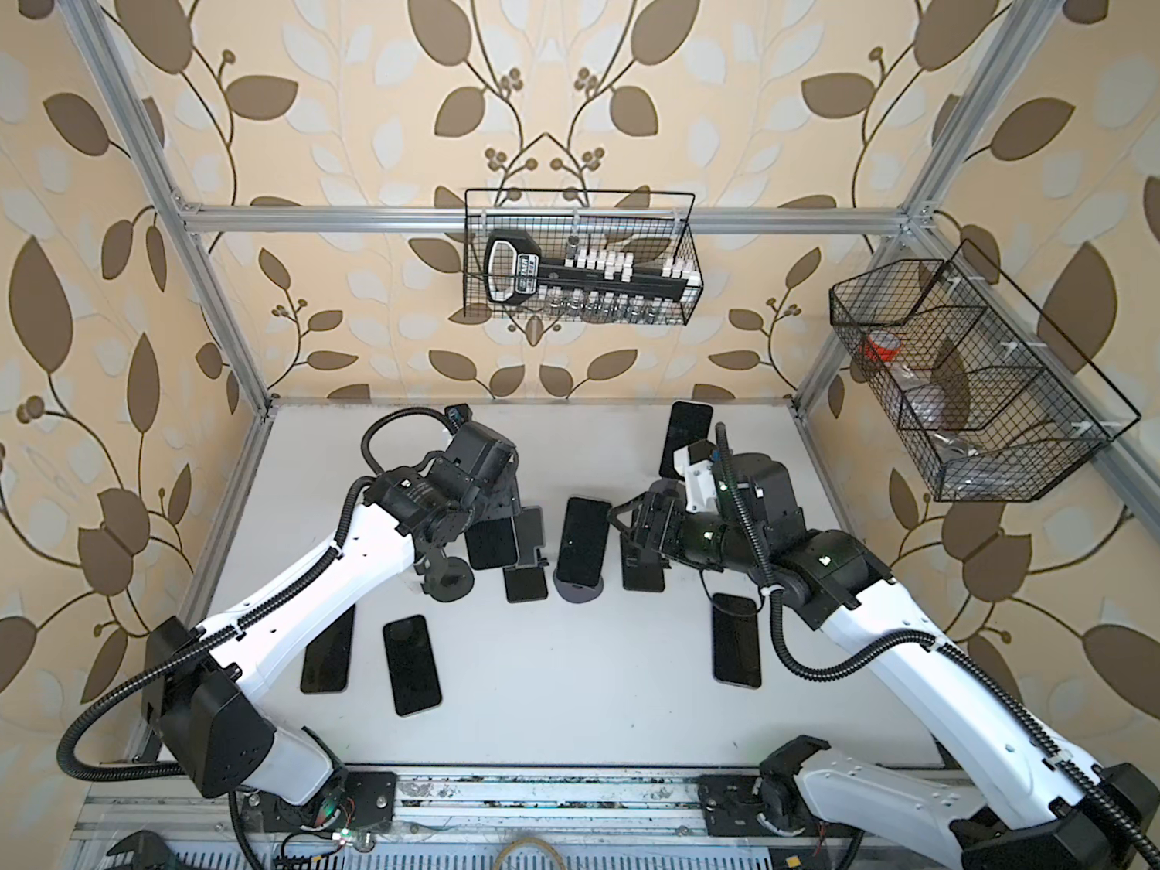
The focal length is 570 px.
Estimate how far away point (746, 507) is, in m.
0.534
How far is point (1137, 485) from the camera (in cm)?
57.9
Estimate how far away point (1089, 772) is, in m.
0.392
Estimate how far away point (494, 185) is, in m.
0.906
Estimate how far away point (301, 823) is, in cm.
68.4
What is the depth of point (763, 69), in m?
0.790
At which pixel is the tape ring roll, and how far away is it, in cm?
(530, 840), 73.4 cm
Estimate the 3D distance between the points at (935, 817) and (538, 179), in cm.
91.1
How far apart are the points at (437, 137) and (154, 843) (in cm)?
103.6
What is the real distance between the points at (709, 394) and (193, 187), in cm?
105.1
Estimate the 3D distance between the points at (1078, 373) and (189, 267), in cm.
128.2
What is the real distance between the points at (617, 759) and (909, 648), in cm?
46.1
